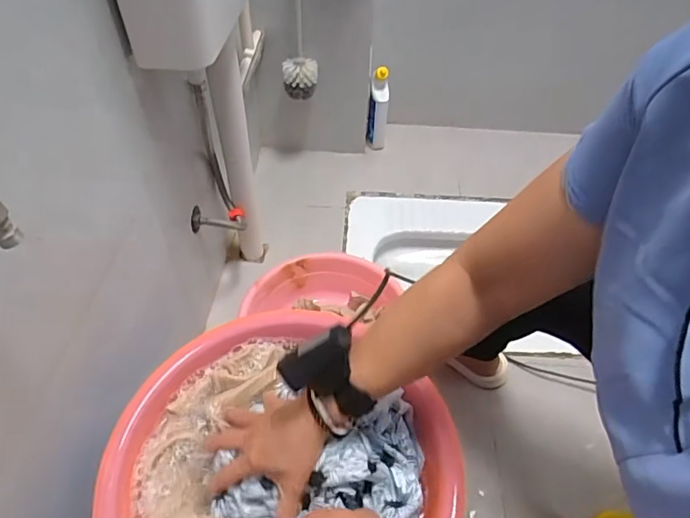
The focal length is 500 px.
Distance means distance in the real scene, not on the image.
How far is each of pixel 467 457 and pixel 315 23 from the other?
975 millimetres

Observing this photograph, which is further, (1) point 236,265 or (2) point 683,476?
(1) point 236,265

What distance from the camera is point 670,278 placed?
0.844 feet

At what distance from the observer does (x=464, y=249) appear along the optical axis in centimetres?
41.4

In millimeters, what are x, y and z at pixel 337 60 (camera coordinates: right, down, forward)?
(-19, -519, 1282)

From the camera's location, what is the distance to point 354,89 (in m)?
1.370

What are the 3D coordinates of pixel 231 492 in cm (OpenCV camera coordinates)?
(-11.0, 22.5, 50.1)

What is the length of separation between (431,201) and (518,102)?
23.77 inches

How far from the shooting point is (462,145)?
140.7cm

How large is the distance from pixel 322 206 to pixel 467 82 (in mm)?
635

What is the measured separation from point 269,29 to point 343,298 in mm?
627

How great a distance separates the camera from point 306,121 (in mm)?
1359

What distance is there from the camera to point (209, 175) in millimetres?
910

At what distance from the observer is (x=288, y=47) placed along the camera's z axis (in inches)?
46.47

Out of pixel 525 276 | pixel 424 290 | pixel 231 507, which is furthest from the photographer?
pixel 231 507

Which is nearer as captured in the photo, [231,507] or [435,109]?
[231,507]

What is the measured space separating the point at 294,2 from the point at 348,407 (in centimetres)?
95.0

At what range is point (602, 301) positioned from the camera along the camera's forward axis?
1.000ft

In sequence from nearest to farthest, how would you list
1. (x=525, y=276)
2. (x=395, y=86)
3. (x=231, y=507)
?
1. (x=525, y=276)
2. (x=231, y=507)
3. (x=395, y=86)

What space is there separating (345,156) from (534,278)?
3.201ft

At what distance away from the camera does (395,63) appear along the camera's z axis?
1.327 metres

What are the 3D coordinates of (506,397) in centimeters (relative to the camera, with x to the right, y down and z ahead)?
(28.4, 24.3, 90.1)

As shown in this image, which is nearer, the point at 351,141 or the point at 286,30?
the point at 286,30
